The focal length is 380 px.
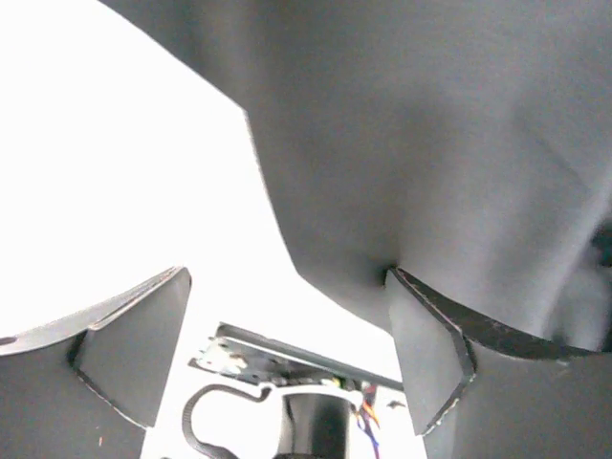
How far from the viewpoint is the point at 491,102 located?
0.395 feet

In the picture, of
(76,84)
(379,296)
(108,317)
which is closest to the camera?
(108,317)

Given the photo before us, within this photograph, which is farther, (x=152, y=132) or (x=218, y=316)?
(x=218, y=316)

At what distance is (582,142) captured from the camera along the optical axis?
0.126 metres

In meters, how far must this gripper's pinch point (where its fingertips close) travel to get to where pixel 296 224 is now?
0.028

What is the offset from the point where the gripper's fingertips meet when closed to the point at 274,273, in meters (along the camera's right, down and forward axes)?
(-0.008, 0.007, 0.066)

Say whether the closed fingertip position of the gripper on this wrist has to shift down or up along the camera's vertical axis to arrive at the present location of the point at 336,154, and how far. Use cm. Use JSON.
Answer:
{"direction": "up", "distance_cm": 4.6}

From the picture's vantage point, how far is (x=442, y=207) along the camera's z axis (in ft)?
0.484

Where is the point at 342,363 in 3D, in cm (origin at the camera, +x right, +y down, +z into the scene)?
(3.4, 10.2, 29.2)

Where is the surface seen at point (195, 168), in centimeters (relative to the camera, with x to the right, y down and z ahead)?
(-4.5, -2.8, 16.4)

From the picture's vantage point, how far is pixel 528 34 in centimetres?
10.6

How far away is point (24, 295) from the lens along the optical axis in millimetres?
269

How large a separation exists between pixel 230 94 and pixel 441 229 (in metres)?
0.098

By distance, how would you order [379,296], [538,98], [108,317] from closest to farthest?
1. [108,317]
2. [538,98]
3. [379,296]

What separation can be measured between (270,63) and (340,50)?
0.023m

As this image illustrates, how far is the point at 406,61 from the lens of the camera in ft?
0.381

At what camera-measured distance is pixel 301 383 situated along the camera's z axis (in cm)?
28.6

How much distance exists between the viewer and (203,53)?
0.409 feet

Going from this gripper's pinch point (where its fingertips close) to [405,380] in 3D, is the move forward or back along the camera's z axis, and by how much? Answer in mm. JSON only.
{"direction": "back", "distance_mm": 28}

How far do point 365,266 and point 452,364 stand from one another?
0.093 metres

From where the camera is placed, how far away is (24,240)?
22.2 cm

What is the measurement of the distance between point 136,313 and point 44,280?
196 millimetres

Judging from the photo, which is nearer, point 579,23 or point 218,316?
point 579,23

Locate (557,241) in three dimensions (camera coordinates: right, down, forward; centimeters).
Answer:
(10.5, 0.3, 15.1)

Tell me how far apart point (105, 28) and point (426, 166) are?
0.395ft

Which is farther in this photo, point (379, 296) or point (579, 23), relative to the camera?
point (379, 296)
